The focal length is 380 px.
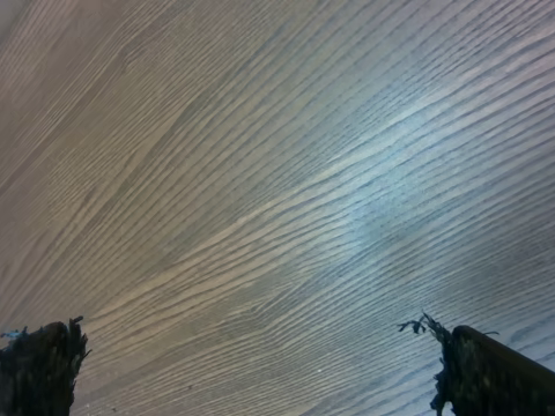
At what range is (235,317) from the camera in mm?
335

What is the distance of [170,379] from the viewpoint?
36.7cm

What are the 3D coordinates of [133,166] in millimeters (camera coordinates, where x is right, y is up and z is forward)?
(-147, 42, 378)

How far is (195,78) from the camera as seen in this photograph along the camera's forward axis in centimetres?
34.5

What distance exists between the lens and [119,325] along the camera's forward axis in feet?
1.29

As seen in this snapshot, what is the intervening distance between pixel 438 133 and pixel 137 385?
0.37 metres

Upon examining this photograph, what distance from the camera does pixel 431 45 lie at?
26.5 centimetres

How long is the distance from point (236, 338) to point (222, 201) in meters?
0.12

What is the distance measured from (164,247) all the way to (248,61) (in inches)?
7.53

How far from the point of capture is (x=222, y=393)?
1.126 feet

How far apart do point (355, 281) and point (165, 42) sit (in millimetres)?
283

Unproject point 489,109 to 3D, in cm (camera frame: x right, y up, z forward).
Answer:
(14.1, 6.6, 25.2)

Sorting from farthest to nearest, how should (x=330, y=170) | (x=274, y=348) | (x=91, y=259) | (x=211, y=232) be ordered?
(x=91, y=259) → (x=211, y=232) → (x=274, y=348) → (x=330, y=170)

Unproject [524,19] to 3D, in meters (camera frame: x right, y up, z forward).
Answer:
(0.158, 0.121, 0.243)

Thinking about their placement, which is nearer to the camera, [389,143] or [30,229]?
[389,143]

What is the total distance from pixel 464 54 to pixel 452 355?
0.759 ft

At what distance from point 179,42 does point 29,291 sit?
354 mm

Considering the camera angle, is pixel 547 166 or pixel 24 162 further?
pixel 24 162

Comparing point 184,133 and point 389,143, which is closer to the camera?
point 389,143

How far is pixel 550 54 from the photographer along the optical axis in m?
0.24

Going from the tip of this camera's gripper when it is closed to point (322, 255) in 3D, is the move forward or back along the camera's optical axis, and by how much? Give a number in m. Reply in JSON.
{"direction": "forward", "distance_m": 0.207}

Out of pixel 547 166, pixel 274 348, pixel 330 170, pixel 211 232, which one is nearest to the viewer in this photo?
pixel 547 166

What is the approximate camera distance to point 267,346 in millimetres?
323

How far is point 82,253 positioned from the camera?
0.41 m

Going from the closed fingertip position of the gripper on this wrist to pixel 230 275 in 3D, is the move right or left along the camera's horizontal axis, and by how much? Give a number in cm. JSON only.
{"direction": "left", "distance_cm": 3.9}

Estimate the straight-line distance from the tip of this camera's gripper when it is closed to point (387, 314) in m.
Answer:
0.21

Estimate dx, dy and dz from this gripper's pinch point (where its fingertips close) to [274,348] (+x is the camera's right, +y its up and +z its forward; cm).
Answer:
(0.1, -8.6, 22.6)
